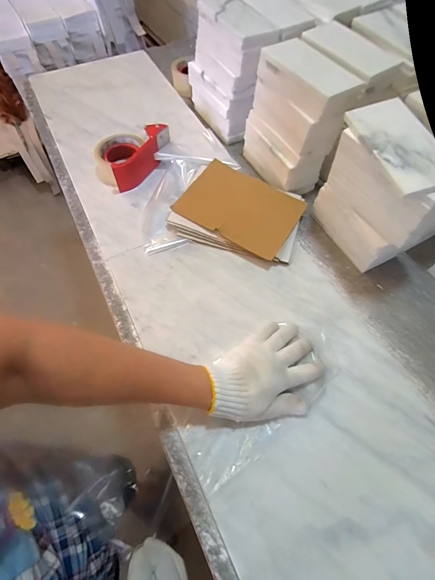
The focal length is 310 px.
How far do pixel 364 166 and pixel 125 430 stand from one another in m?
0.727

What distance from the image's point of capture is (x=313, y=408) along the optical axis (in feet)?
1.344

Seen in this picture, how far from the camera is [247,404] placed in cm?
37.2

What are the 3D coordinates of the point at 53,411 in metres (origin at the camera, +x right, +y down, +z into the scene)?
(-0.356, 0.263, 0.674)

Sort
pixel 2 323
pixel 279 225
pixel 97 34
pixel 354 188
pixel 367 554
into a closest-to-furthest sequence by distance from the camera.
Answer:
1. pixel 2 323
2. pixel 367 554
3. pixel 354 188
4. pixel 279 225
5. pixel 97 34

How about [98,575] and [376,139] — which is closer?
[376,139]

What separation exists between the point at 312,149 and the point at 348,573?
1.879 ft

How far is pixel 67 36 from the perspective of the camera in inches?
57.47

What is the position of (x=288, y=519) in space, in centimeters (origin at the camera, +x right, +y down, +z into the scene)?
(8.1, 26.1, 35.5)

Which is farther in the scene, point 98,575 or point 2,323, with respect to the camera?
point 98,575

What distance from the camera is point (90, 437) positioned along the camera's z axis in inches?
27.85

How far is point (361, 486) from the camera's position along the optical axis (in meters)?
0.371

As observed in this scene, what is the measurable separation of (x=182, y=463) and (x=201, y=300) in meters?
0.222

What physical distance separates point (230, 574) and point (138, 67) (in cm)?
103.2

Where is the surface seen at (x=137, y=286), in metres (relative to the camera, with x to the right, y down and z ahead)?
(-0.126, -0.005, 0.491)

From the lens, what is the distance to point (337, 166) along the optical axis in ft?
1.518

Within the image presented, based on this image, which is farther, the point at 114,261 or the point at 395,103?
the point at 114,261

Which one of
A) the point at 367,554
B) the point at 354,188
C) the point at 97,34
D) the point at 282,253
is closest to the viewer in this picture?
the point at 367,554

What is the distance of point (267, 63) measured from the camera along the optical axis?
1.670 feet

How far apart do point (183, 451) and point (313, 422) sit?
0.170 metres

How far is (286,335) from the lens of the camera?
0.439 metres

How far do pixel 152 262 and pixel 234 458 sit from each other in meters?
0.310

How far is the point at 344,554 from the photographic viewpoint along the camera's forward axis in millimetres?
339
